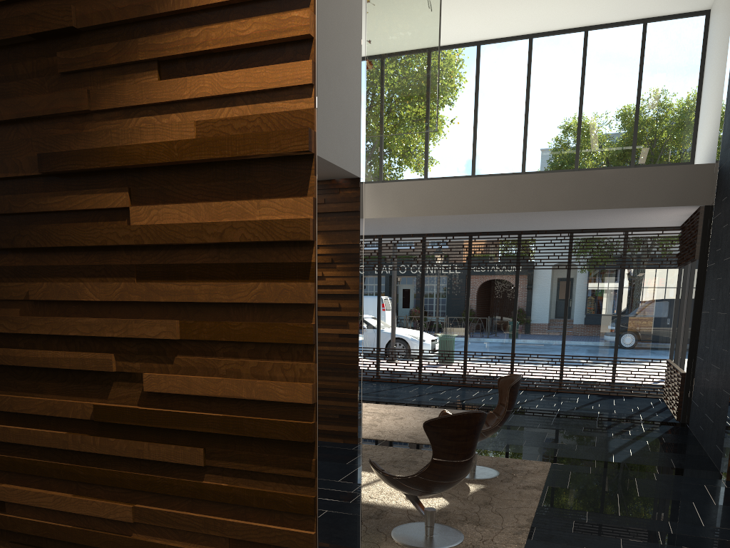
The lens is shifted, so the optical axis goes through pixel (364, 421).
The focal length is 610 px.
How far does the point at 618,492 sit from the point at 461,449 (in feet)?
7.21

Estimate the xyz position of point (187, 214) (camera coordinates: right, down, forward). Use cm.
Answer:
(-43, -51, 150)

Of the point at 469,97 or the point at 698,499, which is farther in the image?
the point at 469,97

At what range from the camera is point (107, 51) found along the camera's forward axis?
149 cm

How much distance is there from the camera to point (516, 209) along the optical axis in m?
8.57

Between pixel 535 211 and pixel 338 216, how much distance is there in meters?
7.77

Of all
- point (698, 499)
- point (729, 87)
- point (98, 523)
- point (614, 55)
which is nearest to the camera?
point (98, 523)

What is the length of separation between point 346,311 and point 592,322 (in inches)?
392

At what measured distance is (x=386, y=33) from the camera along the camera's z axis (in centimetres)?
246

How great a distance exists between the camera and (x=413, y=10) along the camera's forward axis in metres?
2.41

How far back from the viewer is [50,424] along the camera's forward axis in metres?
1.80

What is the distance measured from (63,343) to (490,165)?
1046cm

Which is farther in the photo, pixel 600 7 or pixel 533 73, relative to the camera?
pixel 533 73

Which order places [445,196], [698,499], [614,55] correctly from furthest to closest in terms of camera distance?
[614,55] → [445,196] → [698,499]

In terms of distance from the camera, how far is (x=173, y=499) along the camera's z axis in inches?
66.3

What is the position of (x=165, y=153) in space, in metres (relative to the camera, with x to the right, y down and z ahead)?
(-0.48, -0.64, 1.47)

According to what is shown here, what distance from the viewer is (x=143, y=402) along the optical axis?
166 centimetres

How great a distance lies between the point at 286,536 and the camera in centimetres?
156

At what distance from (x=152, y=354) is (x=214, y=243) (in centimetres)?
35

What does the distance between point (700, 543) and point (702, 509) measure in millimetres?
804

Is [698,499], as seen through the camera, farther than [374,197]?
No

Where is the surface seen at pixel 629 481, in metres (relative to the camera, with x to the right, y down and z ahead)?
(2.36, 0.54, 5.50)

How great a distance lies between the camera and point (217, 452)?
5.24ft
